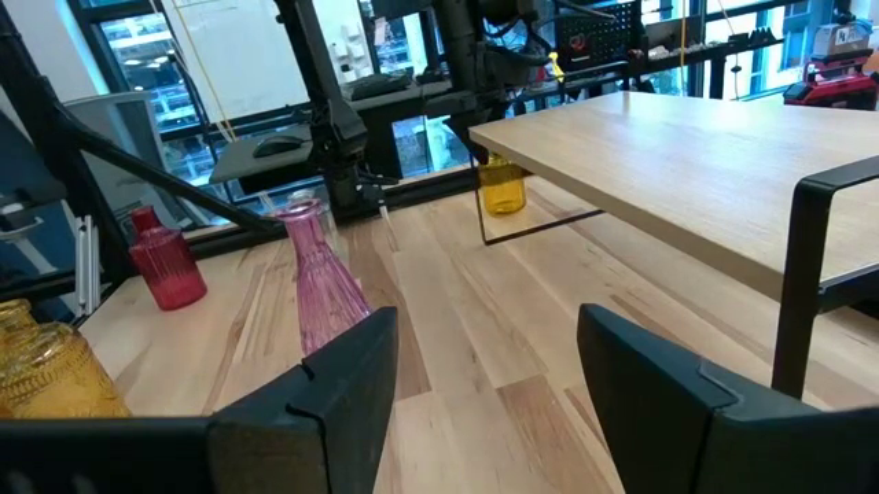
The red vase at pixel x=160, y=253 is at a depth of 53.1 cm.
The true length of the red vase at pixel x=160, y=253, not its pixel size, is 12.9 cm.
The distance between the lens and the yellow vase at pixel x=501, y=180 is 61.6 cm.
